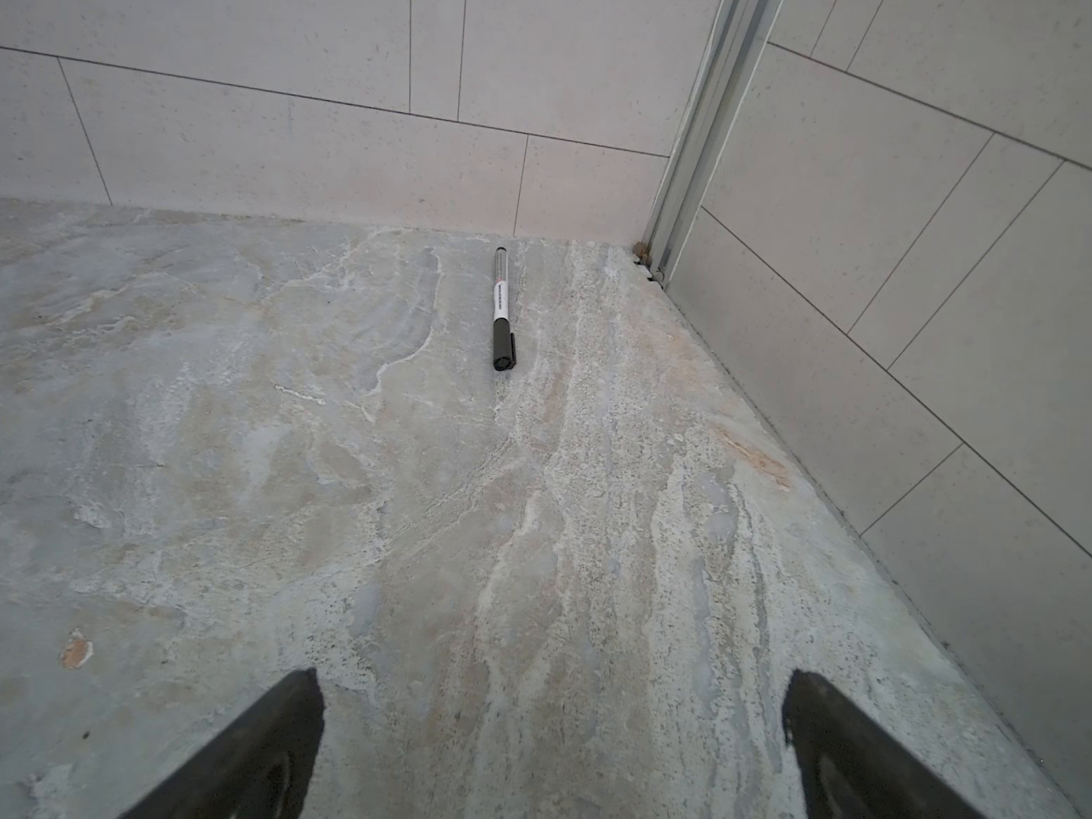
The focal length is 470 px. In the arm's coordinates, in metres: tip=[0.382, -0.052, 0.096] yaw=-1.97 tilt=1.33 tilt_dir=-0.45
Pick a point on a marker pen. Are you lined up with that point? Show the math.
Marker pen: at (505, 343)
Where the gripper would land if lowered vertically: (511, 792)
Error right in the picture ≈ -0.022 m
Error up in the picture ≈ 0.210 m
Picture right, in the arm's axes = (cos(yaw), sin(yaw)) = (cos(-1.97), sin(-1.97)) = (-0.389, -0.921)
Picture up, in the arm's axes = (-sin(yaw), cos(yaw)) = (0.921, -0.389)
Move = error right × picture right + error up × picture up = -0.022 × (-0.389, -0.921) + 0.210 × (0.921, -0.389) = (0.202, -0.061) m
New position = tip + move = (0.382, -0.052) + (0.202, -0.061) = (0.584, -0.113) m
Length of the move = √(0.202² + (-0.061)²) = 0.211 m
Lined up (within 0.02 m)? 0.211 ≥ 0.02, so no
